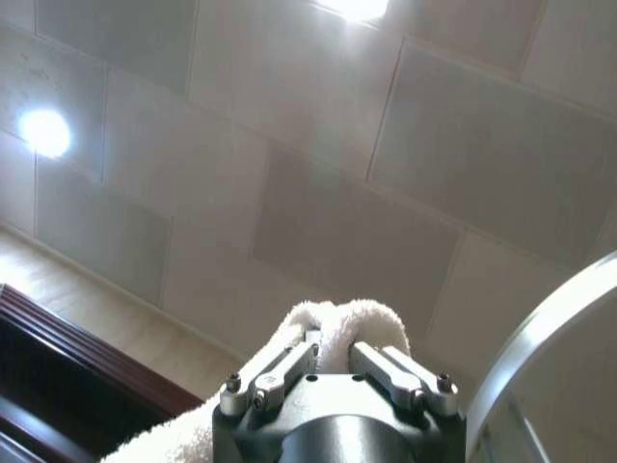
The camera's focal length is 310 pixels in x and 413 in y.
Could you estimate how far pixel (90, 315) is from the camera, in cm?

107.3 cm

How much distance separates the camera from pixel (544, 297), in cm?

86.3 cm

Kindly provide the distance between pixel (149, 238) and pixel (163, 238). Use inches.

2.2 in

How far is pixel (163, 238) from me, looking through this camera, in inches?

44.0 in

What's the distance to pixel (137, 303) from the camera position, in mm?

1182 mm

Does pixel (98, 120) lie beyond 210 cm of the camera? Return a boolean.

false

